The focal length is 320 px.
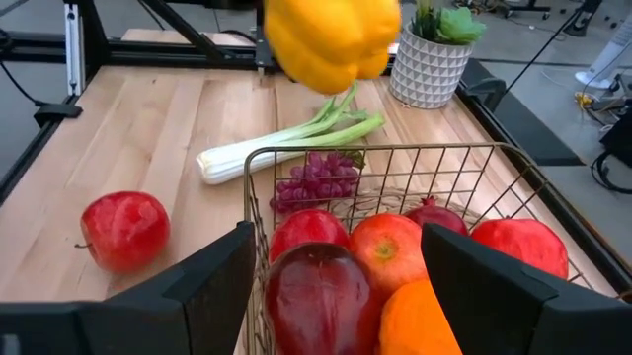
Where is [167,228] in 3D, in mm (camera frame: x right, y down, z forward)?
(-152, 50, 331)

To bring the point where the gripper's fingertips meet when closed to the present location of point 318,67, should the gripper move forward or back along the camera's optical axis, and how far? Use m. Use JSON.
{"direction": "forward", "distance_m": 0.074}

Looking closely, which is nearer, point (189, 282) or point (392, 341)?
point (189, 282)

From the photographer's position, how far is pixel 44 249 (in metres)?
0.336

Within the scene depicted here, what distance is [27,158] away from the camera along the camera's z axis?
0.425 meters

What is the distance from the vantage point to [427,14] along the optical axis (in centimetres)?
55.0

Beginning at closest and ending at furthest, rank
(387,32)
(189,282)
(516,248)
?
(189,282) < (387,32) < (516,248)

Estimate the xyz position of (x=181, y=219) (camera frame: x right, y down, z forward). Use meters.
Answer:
(-0.159, 0.047, 0.383)

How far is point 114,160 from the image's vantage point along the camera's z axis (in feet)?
1.441

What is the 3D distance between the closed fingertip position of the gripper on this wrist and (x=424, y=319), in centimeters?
11.0

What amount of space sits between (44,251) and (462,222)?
43.3cm

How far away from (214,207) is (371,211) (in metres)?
0.199

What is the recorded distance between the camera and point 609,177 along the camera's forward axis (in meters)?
1.894

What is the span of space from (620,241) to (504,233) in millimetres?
1890

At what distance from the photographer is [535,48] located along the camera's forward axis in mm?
3376

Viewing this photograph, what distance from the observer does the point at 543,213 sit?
0.452m

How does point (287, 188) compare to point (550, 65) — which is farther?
point (550, 65)

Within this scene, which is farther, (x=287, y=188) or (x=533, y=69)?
(x=533, y=69)

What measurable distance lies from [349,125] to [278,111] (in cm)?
12.6

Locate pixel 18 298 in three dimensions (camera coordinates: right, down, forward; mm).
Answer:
(-279, 112, 300)

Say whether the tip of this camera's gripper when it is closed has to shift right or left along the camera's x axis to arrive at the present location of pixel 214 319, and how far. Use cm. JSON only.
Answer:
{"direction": "left", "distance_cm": 3.3}

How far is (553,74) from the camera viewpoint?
2.949 metres

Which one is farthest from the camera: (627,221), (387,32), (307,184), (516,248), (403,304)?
(627,221)

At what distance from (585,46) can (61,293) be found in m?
4.920

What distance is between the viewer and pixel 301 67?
0.189m

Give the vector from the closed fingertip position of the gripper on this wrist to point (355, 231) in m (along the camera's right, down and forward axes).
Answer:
(0.025, 0.025, 0.163)

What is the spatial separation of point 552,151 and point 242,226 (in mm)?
2519
